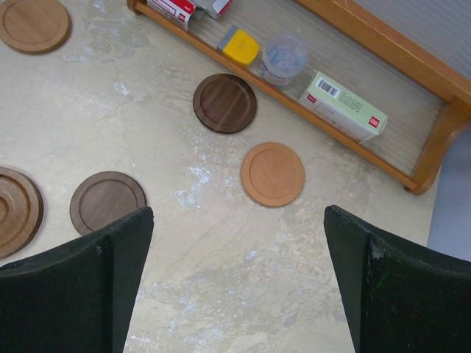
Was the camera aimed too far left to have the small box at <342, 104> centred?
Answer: yes
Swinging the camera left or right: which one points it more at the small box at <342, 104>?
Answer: right
